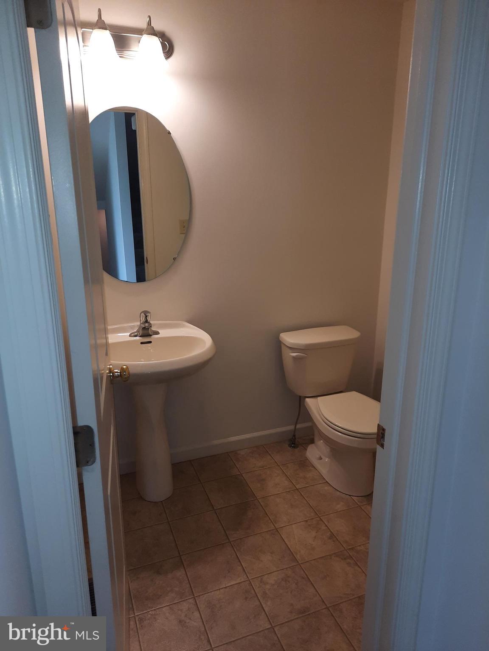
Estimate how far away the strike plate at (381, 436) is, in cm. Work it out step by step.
Edges: (381, 425), (380, 447)
Real span ≈ 5.6 cm
Span in pixels = √((381 - 380)² + (447 - 425)²) = 22 px
Focal length ≈ 470 px
Distance from the camera = focal length · real span / span in pixels = 470 · 5.6 / 22 = 119.6 cm
